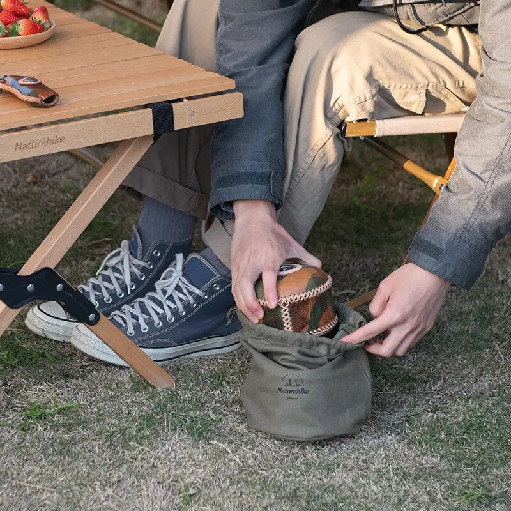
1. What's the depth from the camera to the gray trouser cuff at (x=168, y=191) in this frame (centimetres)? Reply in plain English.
The gray trouser cuff at (x=168, y=191) is at a depth of 177.6 centimetres.
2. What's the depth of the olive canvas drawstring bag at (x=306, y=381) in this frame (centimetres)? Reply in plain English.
The olive canvas drawstring bag at (x=306, y=381) is at a depth of 146.6 centimetres.
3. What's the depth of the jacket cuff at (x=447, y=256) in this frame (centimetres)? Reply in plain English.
The jacket cuff at (x=447, y=256) is at a depth of 145.0 centimetres.
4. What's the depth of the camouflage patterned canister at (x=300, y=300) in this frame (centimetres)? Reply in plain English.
The camouflage patterned canister at (x=300, y=300) is at a depth of 145.8 centimetres.
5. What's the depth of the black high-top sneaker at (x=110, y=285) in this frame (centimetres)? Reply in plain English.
The black high-top sneaker at (x=110, y=285) is at a depth of 176.7 centimetres.
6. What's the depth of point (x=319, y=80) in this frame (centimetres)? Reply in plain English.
Point (x=319, y=80) is at a depth of 155.6 centimetres.
